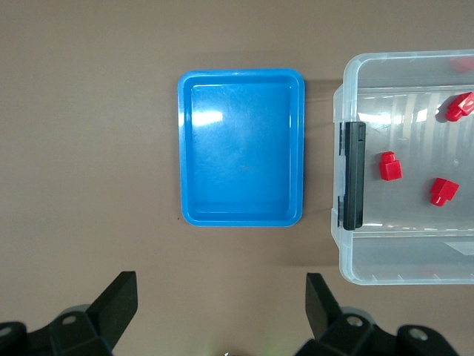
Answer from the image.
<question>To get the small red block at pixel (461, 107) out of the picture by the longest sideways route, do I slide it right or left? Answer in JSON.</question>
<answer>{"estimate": "left"}</answer>
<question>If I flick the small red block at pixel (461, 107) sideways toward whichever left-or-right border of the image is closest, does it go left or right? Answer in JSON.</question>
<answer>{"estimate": "right"}</answer>
